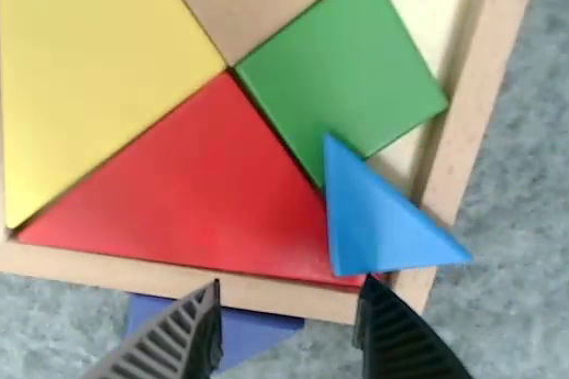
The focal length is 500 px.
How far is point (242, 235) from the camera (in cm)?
11.7
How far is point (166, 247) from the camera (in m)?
0.118
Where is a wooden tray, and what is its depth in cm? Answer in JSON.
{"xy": [461, 10], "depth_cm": 9.9}
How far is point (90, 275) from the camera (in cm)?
12.0
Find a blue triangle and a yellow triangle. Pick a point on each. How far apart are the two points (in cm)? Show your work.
Blue triangle: pixel (381, 233), depth ≈ 11.3 cm
Yellow triangle: pixel (103, 46), depth ≈ 9.8 cm
Offset across the image ≈ 6.9 cm
Depth offset = 11.3 - 9.8 = 1.5 cm
Total distance = √(offset across the image² + depth offset²) = √(6.9² + 1.5²) = 7.1 cm
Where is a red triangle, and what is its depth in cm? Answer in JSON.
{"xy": [208, 191], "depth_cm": 11.2}
